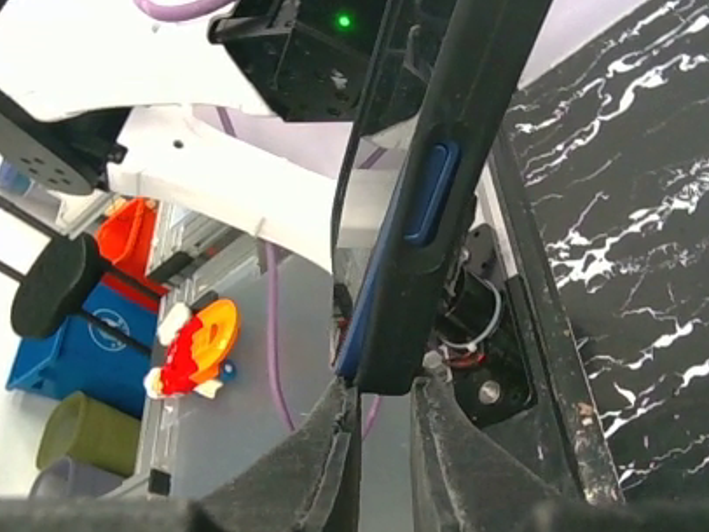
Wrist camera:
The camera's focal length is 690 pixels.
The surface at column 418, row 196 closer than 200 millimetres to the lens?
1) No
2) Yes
2) Yes

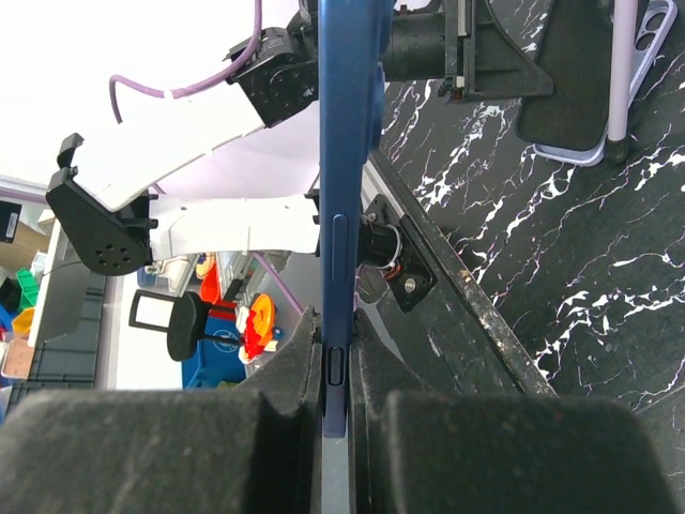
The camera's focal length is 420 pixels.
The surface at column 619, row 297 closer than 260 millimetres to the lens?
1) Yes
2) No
2) No

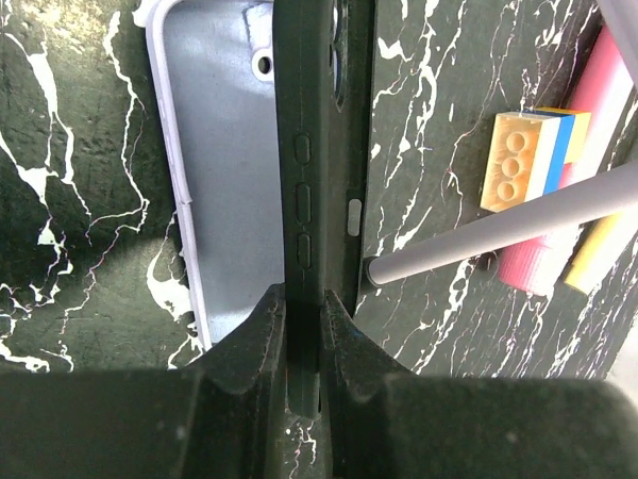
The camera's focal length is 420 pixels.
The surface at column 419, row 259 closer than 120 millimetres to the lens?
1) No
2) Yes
1) No

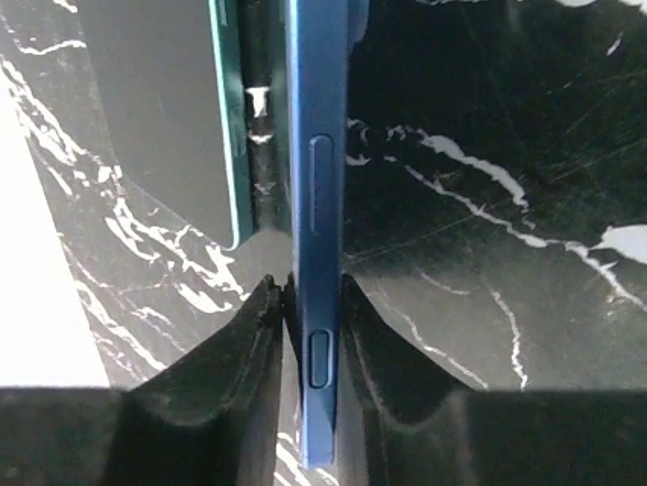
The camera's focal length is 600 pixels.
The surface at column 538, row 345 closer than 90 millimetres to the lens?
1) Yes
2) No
2) No

